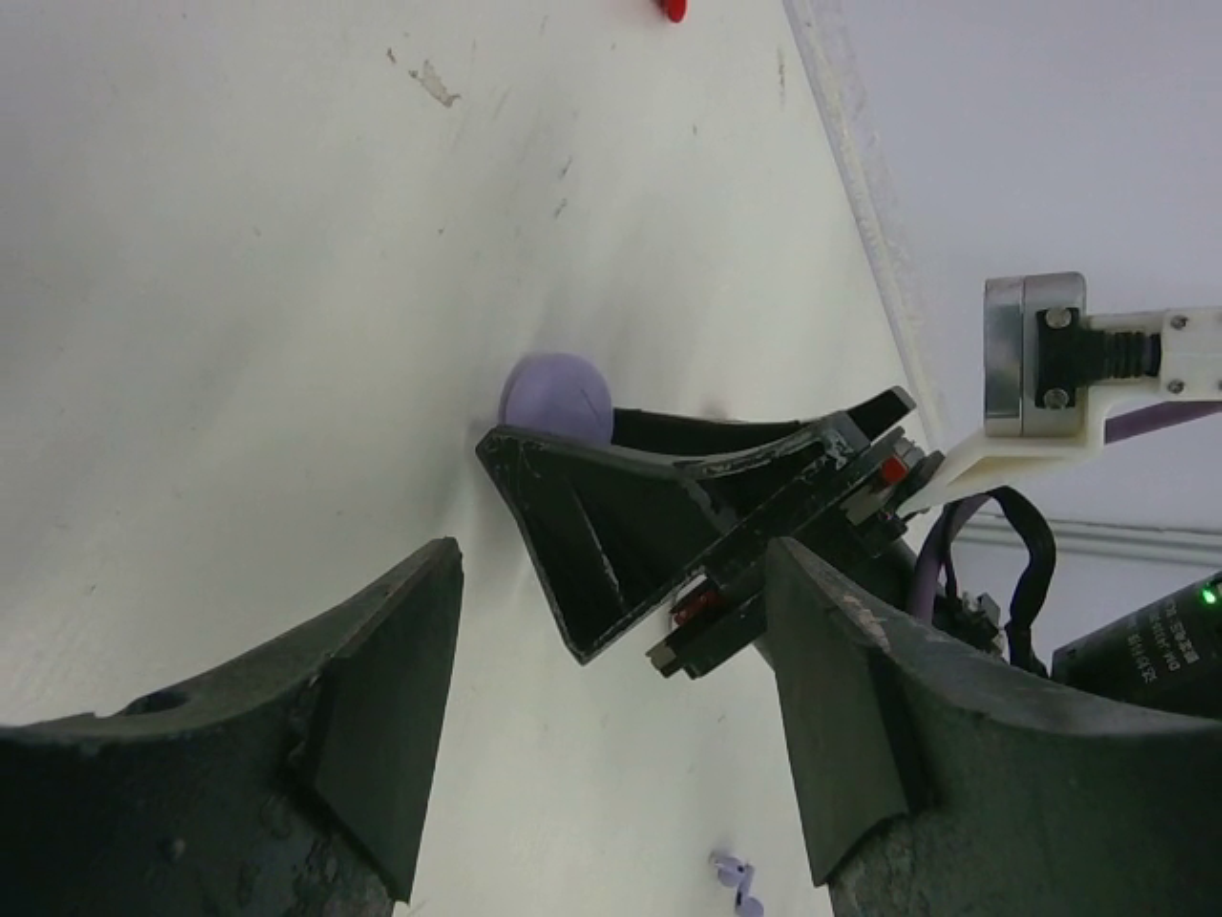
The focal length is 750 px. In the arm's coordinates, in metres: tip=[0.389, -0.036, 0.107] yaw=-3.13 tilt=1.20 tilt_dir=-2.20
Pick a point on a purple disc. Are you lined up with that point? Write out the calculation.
Purple disc: pixel (558, 396)
Spot straight below the gripper: (313, 523)
Offset right in the image ~ 0.091 m
Offset up in the image ~ 0.038 m
Image right, in the arm's axes = (cos(yaw), sin(yaw)) = (cos(-3.13), sin(-3.13)) = (-1.000, -0.012)
Image up, in the arm's axes = (-sin(yaw), cos(yaw)) = (0.012, -1.000)
Move = offset right * image right + offset up * image up = 0.091 * (-1.000, -0.012) + 0.038 * (0.012, -1.000) = (-0.091, -0.039) m
Goal = tip + move = (0.389, -0.036) + (-0.091, -0.039) = (0.298, -0.075) m
Distance to move = sqrt((-0.091)**2 + (-0.039)**2) = 0.099 m
Lined up (within 0.02 m)? 0.099 >= 0.02, so no
